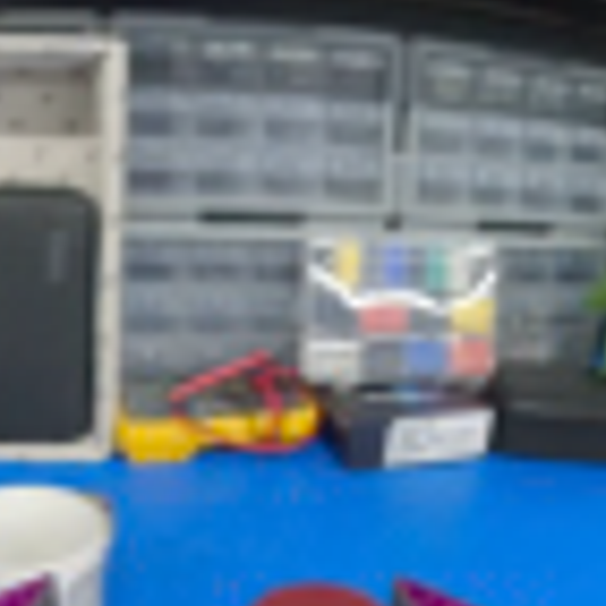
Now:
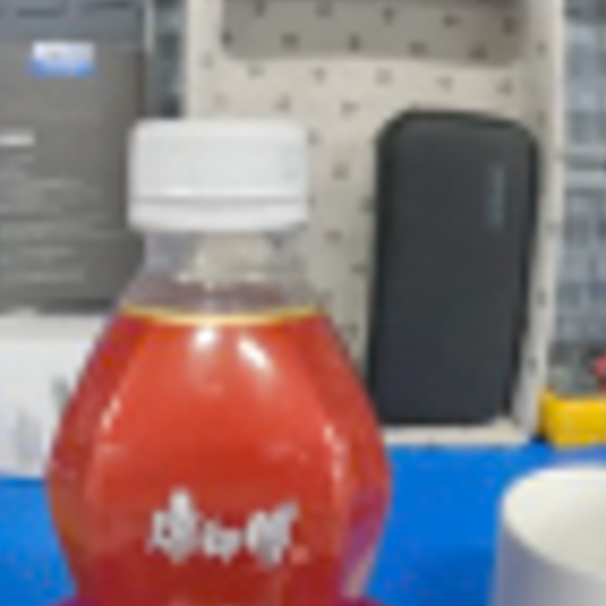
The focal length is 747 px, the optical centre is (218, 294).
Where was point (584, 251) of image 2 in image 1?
[178, 292]
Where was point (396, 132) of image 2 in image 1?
out of view
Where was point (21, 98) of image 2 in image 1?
out of view
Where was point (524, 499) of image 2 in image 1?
out of view
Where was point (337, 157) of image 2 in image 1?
out of view
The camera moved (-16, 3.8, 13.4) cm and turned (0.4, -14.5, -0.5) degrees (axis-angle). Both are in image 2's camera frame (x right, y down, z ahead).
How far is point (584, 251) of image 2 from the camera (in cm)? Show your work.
In image 1: (178, 292)
Lens distortion: too large to triangulate
Estimated depth ~ 56.7 cm
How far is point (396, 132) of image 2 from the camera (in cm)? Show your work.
In image 1: out of view, so can't triangulate
Estimated depth ~ 46.5 cm
